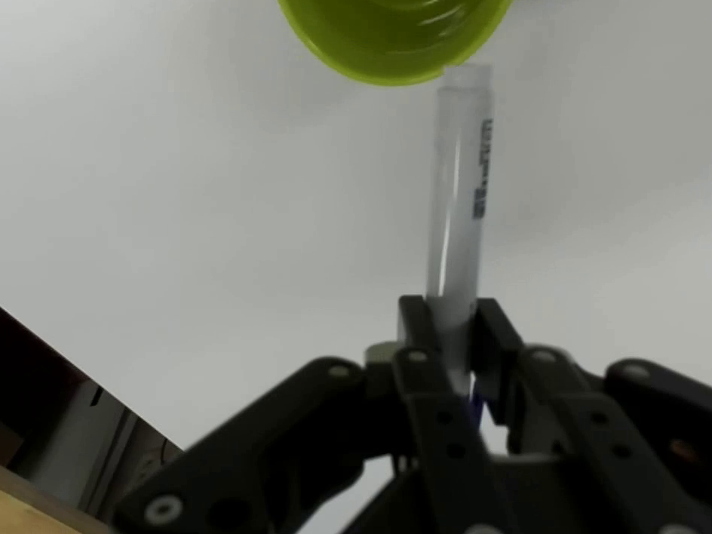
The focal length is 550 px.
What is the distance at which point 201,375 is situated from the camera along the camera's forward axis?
504 mm

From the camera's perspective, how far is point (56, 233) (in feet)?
1.378

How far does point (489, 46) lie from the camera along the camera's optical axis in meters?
0.289

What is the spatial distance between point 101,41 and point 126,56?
0.015 metres

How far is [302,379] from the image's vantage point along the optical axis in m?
0.117

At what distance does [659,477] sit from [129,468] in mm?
1812

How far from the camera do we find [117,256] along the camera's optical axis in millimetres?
425

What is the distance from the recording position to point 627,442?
92mm

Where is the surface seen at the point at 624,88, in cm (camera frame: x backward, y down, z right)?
(-29.4, -9.4, 14.1)

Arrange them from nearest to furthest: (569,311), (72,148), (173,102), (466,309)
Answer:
1. (466,309)
2. (173,102)
3. (72,148)
4. (569,311)

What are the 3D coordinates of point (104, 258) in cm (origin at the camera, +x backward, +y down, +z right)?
(-42.9, -0.7, -19.5)

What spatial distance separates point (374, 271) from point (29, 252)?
27.5 cm

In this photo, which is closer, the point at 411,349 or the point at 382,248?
the point at 411,349

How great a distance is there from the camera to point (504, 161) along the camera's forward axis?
32.9 centimetres

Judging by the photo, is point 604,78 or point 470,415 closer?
point 470,415

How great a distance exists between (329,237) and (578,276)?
171mm

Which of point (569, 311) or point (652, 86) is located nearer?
point (652, 86)

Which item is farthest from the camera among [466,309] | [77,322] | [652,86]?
[77,322]

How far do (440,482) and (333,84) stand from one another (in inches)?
10.70

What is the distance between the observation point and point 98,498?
1572 mm

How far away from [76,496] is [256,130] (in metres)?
1.612

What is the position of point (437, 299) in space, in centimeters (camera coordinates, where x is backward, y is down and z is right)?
(-15.5, 0.9, 2.3)

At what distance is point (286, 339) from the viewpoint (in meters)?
0.457
